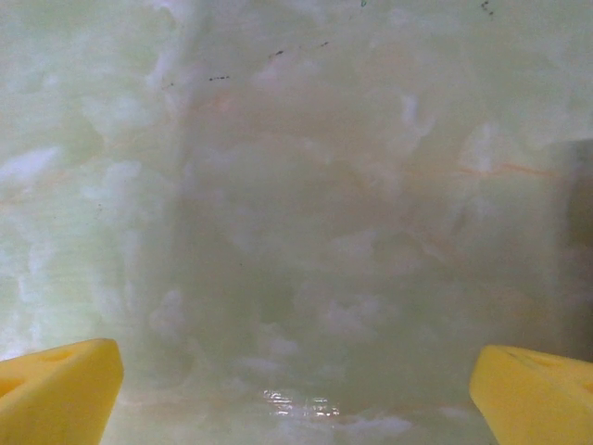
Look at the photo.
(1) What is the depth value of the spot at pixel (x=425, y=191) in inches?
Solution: 3.6
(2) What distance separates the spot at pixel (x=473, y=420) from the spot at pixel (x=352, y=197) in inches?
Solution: 2.6
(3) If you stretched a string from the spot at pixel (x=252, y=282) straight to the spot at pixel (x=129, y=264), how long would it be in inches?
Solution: 1.4
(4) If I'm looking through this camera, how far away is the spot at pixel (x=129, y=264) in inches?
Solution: 4.1
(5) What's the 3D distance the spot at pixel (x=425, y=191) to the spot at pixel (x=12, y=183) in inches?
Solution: 4.6
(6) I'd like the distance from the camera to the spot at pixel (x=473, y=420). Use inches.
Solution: 3.6
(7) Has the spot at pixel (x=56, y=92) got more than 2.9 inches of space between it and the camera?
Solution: Yep.
